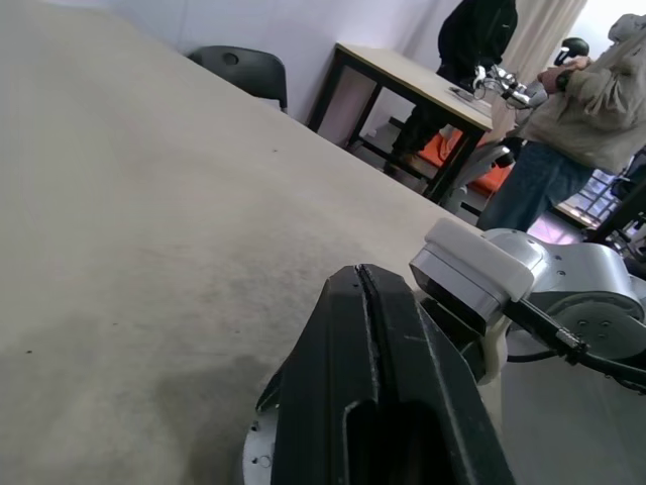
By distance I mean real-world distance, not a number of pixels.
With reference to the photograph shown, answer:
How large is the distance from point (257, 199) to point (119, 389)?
25.3cm

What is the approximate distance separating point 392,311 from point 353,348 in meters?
0.012

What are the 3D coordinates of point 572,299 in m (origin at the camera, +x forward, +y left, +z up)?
(0.248, -0.157, -0.036)

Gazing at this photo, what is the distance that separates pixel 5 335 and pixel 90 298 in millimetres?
46

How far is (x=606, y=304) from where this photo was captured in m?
0.246

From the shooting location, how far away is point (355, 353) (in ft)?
0.208

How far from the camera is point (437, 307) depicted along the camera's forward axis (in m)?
0.197

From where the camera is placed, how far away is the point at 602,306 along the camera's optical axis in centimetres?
24.7

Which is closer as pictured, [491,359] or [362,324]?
[362,324]

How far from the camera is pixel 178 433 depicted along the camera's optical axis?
19.8 centimetres

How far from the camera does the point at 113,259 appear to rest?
27.3 cm

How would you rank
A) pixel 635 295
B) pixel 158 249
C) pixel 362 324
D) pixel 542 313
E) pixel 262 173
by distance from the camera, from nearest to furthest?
pixel 362 324 → pixel 542 313 → pixel 635 295 → pixel 158 249 → pixel 262 173

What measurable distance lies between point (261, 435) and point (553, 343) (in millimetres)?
137

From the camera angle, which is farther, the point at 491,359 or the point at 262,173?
the point at 262,173

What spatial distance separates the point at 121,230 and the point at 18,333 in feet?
0.361

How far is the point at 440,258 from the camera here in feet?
0.579

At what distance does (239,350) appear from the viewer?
0.840 feet

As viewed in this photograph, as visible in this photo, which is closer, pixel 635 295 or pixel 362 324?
pixel 362 324

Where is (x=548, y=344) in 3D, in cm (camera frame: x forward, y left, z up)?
(16.3, -9.3, -4.2)

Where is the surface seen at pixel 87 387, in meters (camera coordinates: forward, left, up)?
(0.199, 0.119, -0.073)

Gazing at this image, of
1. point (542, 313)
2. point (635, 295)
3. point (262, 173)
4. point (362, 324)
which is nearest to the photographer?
point (362, 324)

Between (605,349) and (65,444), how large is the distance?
308 millimetres

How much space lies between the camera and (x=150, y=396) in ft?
0.682
